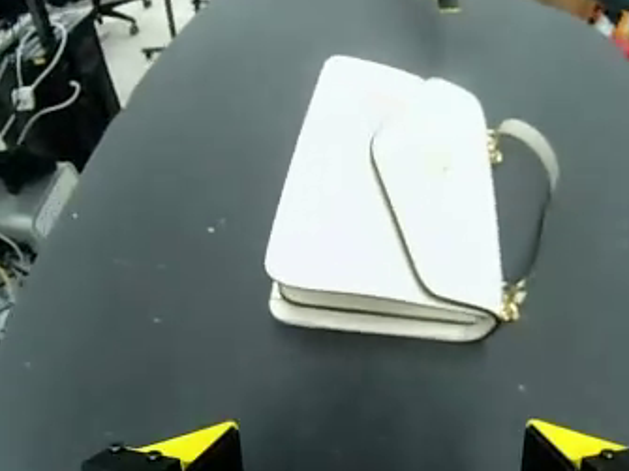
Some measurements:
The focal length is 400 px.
The photo places pixel [567, 421] at a depth of 20.0 centimeters.
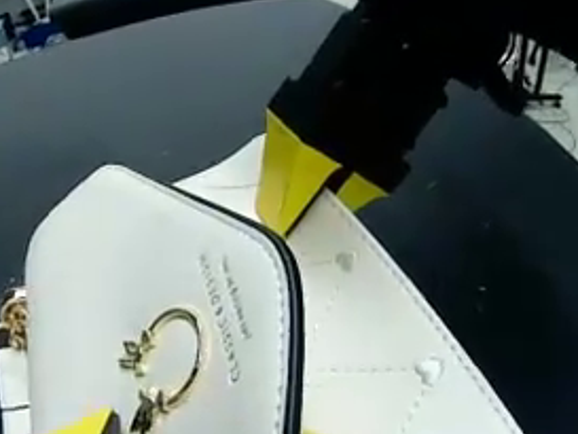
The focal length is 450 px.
The photo places pixel [20, 138] at a depth of 32.7 centimeters.
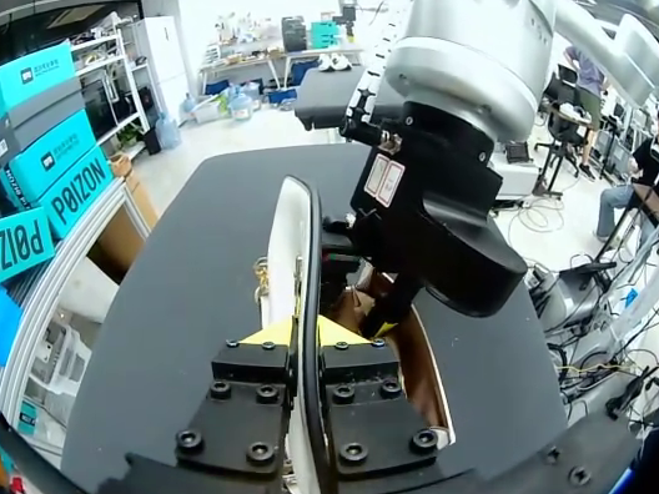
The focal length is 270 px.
The photo places pixel [418, 180] at a depth of 12.4 centimeters.
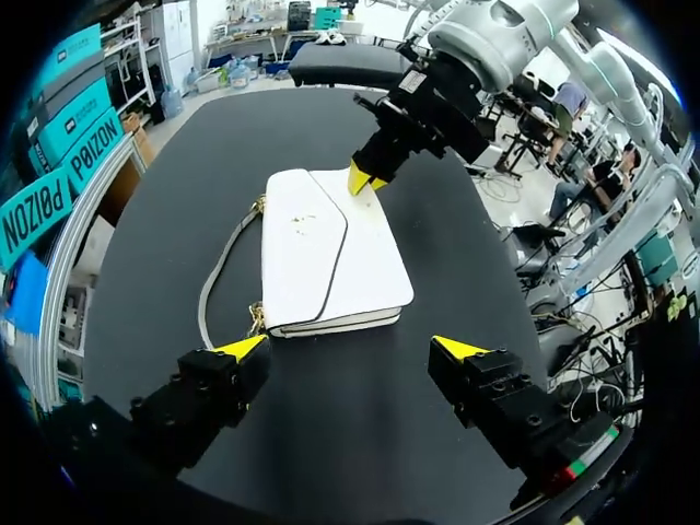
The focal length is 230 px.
The photo places pixel [477, 109] at a depth of 17.3 centimeters.
